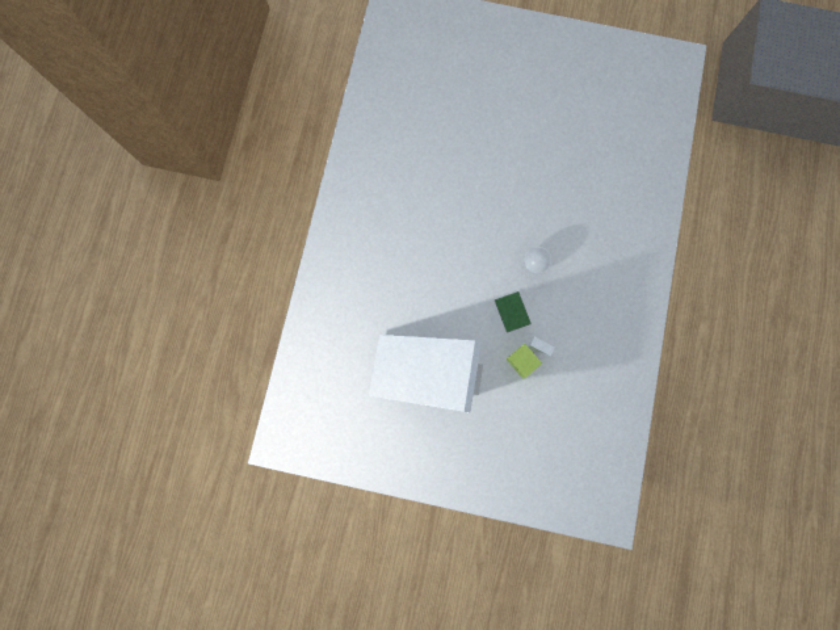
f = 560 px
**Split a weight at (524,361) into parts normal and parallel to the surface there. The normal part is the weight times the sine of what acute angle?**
Roughly 89°.

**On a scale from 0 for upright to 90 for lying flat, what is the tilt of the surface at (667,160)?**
Roughly 90°.

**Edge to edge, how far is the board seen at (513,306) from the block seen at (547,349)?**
Roughly 1.1 inches.

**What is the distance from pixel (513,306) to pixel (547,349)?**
Roughly 4.6 inches.

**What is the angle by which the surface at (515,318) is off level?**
Roughly 6°.

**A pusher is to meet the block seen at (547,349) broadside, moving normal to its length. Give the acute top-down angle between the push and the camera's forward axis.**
Roughly 28°.

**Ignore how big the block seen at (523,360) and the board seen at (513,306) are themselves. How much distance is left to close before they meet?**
Roughly 1.4 inches.

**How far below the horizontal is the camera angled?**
Roughly 81°.

